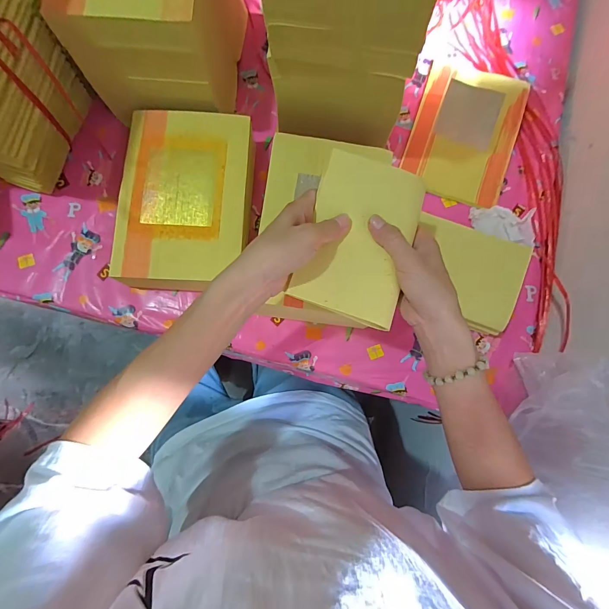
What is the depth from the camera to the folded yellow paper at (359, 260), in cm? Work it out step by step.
Opposite edges: (381, 162), (336, 313)
Physical size across the line of sight ≈ 15.6 cm
Size in the image = √((381 − 336)² + (313 − 162)²) = 158 px
Focal length ≈ 330 px
Depth = focal length × physical size / size in the image = 330 × 15.6 / 158 = 32.6 cm
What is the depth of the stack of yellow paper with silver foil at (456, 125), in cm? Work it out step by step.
Opposite edges: (484, 72), (445, 199)
Physical size across the line of sight ≈ 21.1 cm
Size in the image = √((484 − 445)² + (199 − 72)²) = 133 px
Depth = focal length × physical size / size in the image = 330 × 21.1 / 133 = 52.4 cm
